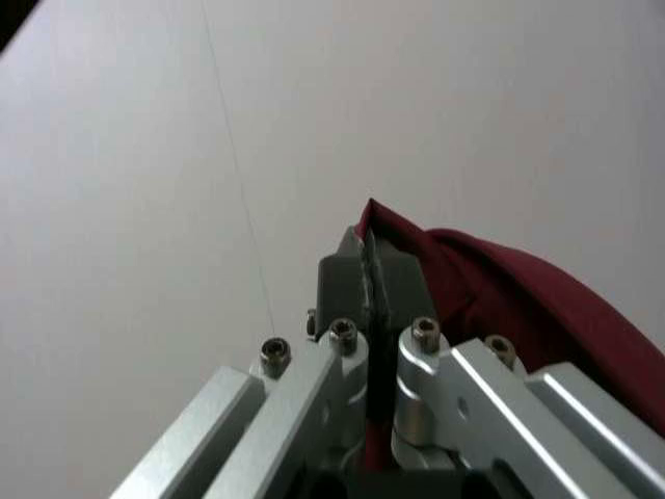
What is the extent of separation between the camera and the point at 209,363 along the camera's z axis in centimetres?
74.8

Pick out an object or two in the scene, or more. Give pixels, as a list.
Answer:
- dark red garment [520, 301]
- pale wall [156, 156]

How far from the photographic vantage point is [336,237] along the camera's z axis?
624 mm
